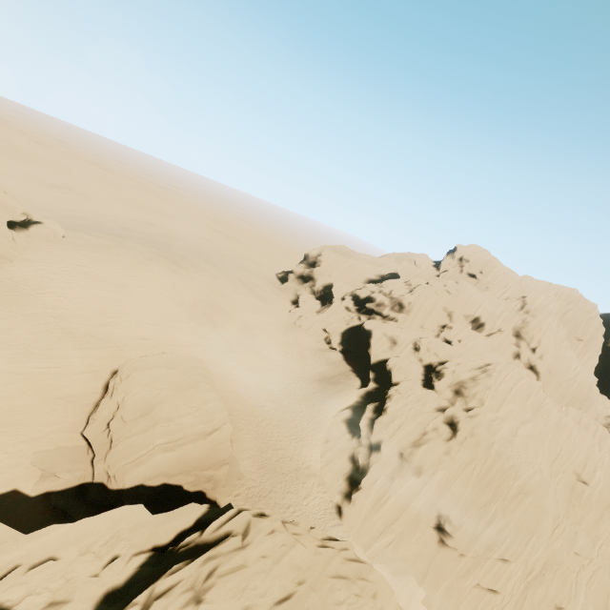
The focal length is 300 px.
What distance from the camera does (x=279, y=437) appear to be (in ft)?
93.4

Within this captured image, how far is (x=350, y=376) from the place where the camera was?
138 ft

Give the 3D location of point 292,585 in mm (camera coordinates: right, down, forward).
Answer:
(-367, 8017, 8711)

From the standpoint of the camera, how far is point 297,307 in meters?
65.1

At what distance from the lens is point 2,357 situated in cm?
2016

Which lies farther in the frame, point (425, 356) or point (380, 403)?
point (425, 356)

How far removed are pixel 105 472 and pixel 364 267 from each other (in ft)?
210

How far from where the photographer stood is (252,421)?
28734 millimetres

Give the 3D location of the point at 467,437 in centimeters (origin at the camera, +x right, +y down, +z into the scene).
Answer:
(1372, 1123, 2575)

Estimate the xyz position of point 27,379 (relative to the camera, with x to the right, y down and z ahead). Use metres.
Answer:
(-18.28, 4.92, 20.06)

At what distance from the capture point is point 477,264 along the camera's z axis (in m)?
57.6

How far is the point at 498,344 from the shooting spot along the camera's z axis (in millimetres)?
46406

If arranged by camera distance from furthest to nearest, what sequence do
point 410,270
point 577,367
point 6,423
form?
point 410,270
point 577,367
point 6,423

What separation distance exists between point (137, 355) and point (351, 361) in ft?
99.2

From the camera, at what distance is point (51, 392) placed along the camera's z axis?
67.1 ft

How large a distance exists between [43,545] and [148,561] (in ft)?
10.0

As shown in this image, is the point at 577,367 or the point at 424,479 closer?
the point at 424,479

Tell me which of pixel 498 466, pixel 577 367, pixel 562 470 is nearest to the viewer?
pixel 498 466

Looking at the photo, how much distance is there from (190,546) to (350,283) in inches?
2453

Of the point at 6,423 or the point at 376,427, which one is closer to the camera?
the point at 6,423

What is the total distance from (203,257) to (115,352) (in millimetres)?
43644

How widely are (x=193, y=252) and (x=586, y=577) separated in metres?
75.1

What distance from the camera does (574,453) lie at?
3170 centimetres
